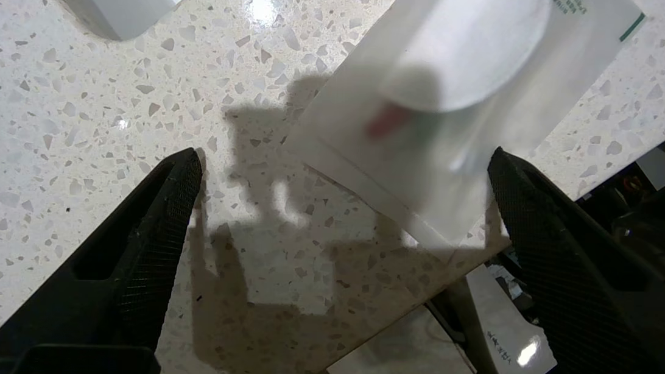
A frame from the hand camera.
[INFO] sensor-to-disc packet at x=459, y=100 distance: 12.6 centimeters.
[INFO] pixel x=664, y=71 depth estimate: 12.7 centimeters.
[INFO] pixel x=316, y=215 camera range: 13.4 centimeters.
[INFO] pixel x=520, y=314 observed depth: 78.8 centimeters.
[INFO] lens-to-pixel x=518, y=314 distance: 78.5 centimeters.
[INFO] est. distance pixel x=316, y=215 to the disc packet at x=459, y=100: 5.9 centimeters.
